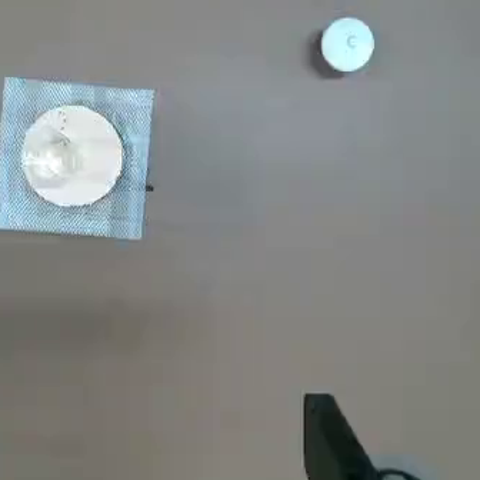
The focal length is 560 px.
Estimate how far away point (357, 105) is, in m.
0.587
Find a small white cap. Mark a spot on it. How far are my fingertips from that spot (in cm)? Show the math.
Where the fingertips would meet: at (145, 399), depth ~ 15.6 cm
Small white cap: at (347, 42), depth ~ 55.1 cm
Forward = object depth - fingertip depth = 55.1 - 15.6 = 39.5 cm
Right of the fingertips ~ 18.0 cm
Down from the fingertips ~ -21.8 cm
Straight-line distance = sqrt(forward**2 + right**2 + down**2) = sqrt(39.5**2 + 18.0**2 + (-21.8)**2) = 48.6 cm
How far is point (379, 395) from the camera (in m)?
0.603
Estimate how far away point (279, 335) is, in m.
0.600
